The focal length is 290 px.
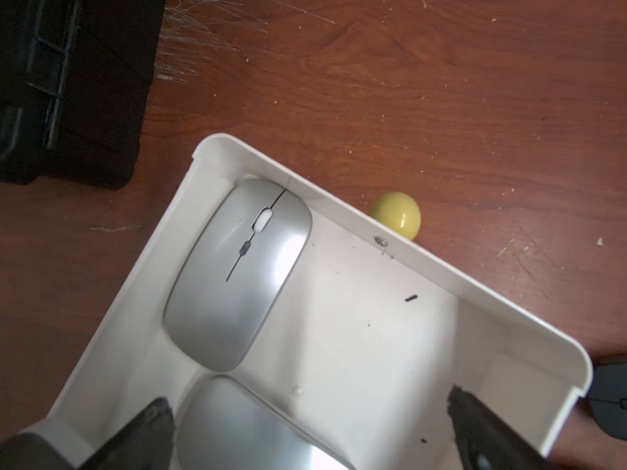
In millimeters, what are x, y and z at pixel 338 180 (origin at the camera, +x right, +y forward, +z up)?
(22, 264, 45)

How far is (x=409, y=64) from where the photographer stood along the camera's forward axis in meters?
0.260

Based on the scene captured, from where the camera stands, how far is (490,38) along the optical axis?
252mm

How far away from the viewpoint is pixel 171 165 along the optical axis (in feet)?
0.943

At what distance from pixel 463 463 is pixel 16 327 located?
1.369ft

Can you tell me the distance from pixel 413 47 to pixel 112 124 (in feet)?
0.878

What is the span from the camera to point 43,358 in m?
0.302

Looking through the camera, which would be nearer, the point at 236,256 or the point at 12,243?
the point at 236,256

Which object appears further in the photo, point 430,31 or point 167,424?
point 430,31

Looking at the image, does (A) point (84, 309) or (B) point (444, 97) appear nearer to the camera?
(B) point (444, 97)

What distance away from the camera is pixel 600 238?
0.236 metres

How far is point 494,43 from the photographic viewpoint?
0.252 m

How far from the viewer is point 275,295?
19.6 cm

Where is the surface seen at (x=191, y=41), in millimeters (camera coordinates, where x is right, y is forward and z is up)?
(-118, 288, 175)

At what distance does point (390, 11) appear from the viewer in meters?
0.263

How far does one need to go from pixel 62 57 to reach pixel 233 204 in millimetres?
139

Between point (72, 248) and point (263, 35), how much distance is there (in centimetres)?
27.3
